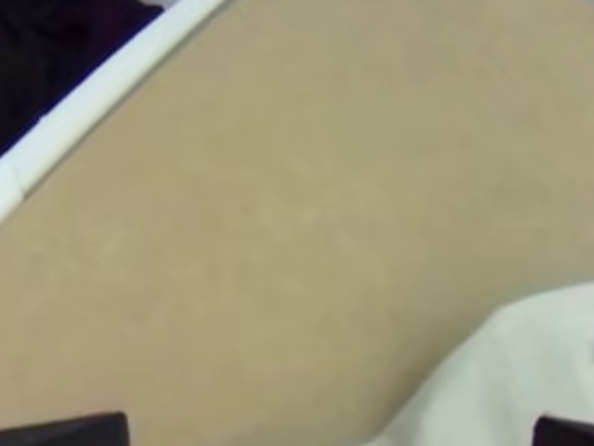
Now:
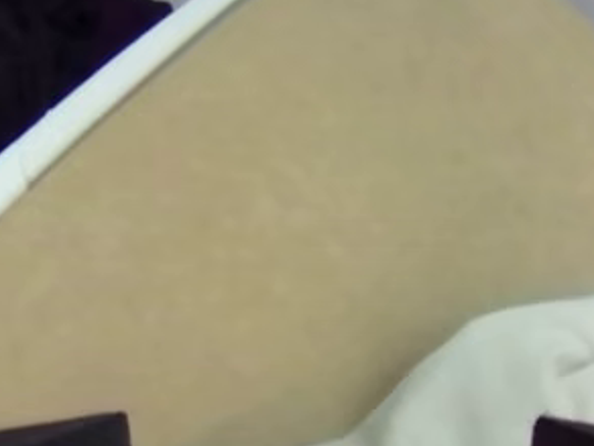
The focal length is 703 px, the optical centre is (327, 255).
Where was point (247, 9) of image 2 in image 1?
[240, 4]
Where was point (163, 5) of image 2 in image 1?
[154, 6]
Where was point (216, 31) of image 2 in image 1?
[210, 29]
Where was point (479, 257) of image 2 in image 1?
[498, 245]
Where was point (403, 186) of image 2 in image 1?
[415, 175]
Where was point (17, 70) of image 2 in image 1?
[8, 82]
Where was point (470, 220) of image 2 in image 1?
[487, 207]
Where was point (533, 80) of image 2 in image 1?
[541, 61]
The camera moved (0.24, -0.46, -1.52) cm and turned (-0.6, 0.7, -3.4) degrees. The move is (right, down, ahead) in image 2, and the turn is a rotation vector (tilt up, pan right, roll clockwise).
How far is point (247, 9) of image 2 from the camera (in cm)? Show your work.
In image 1: (240, 4)
Lens distortion: too large to triangulate
Estimated depth: about 35.6 cm
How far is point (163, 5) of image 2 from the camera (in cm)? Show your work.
In image 1: (154, 6)
Lens distortion: too large to triangulate
Estimated depth: about 44.4 cm
